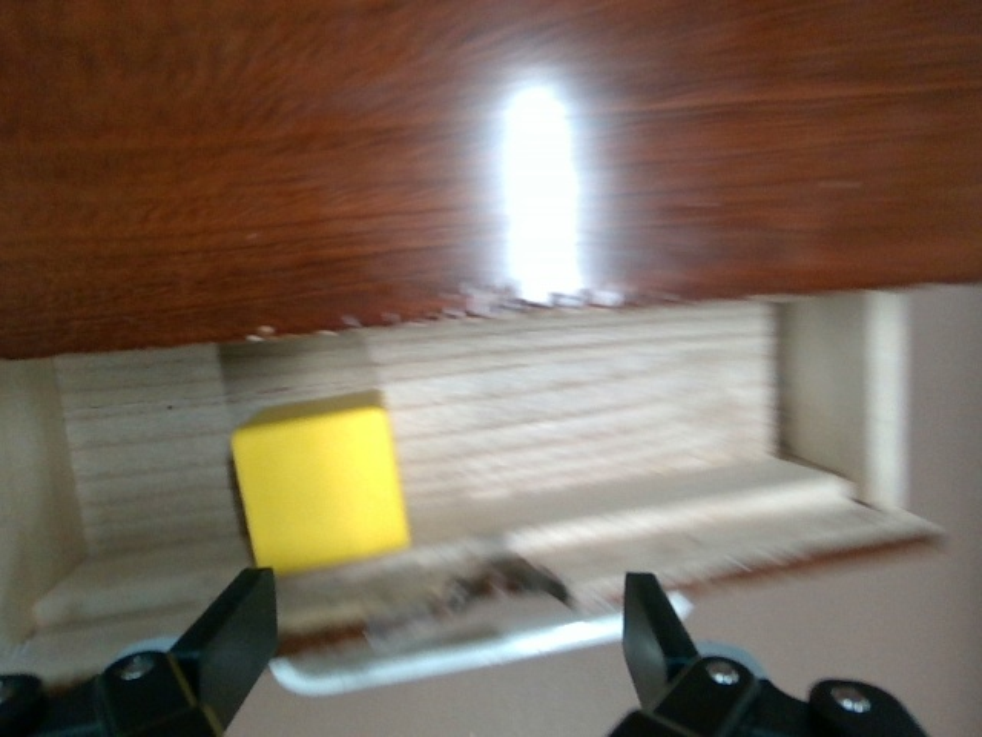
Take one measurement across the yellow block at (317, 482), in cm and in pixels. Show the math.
True size ~ 4.9 cm
Edges: (243, 498), (396, 467)
Apparent size = sqrt((396 - 243)**2 + (498 - 467)**2) = 156 px
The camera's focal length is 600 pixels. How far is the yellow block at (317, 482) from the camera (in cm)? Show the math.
Depth = focal length * true size / apparent size = 600 * 4.9 / 156 = 18.8 cm
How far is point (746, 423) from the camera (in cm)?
27.1
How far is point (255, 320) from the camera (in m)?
0.15
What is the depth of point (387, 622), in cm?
18.1
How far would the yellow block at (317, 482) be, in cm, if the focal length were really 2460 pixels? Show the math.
Depth = focal length * true size / apparent size = 2460 * 4.9 / 156 = 77.3 cm
